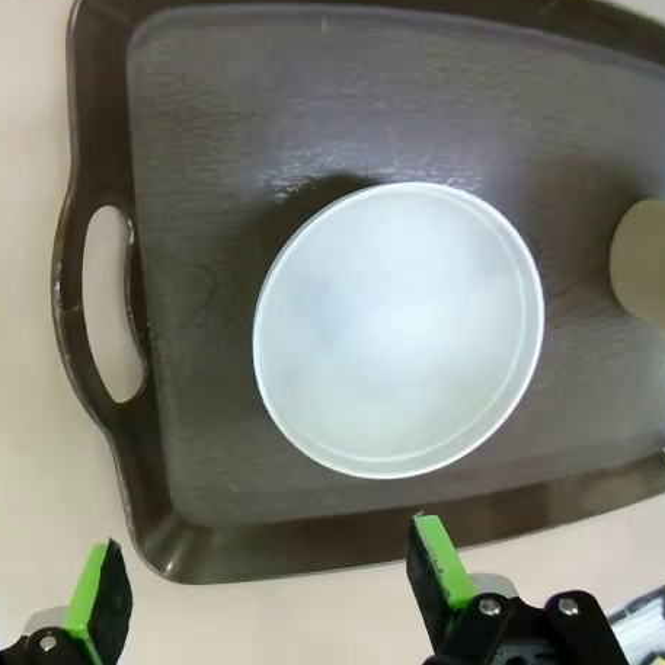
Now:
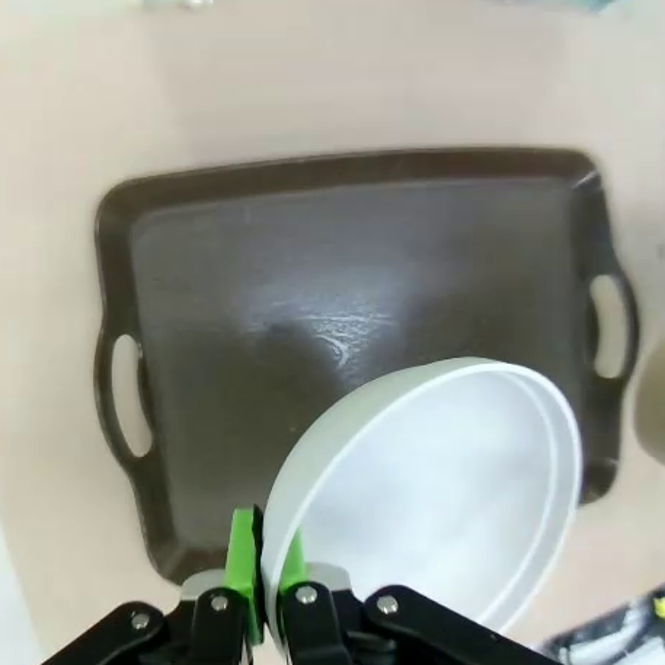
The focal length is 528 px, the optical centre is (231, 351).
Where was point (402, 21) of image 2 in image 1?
out of view
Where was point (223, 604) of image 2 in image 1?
on the gripper
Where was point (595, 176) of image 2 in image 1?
out of view
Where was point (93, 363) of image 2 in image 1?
[53, 250]
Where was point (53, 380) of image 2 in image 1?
out of view
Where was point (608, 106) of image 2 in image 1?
out of view
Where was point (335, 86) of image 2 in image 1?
out of view
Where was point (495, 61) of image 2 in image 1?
out of view
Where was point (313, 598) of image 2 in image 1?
on the gripper
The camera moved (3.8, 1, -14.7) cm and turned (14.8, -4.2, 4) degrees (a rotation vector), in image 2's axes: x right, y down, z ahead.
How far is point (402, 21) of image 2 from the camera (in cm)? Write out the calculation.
Same point in image 1: out of view, so can't triangulate
Depth by eye ≈ 37.2 cm
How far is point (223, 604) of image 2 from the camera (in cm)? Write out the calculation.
Same point in image 1: it moves with the camera, so can't triangulate
Depth by eye ≈ 10.3 cm
